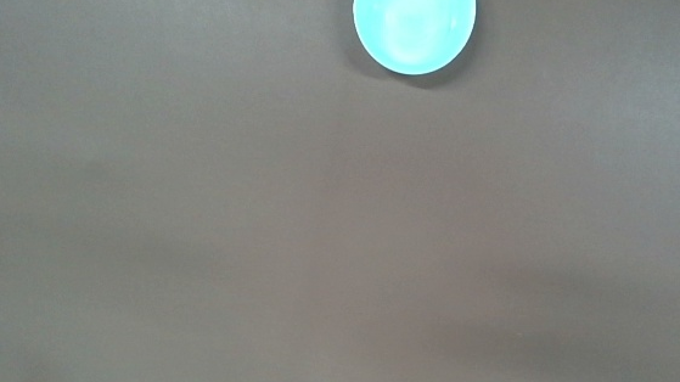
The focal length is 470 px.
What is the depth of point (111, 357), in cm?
62.5
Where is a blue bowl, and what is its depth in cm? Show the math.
Pixel: (414, 3)
Edge pixels: (354, 15), (475, 15)
Span in pixels = 475 - 354 = 121 px
Actual span ≈ 12.0 cm
Distance = focal length × actual span / span in pixels = 470 × 12.0 / 121 = 46.6 cm
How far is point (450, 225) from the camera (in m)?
0.559
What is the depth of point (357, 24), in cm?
46.6
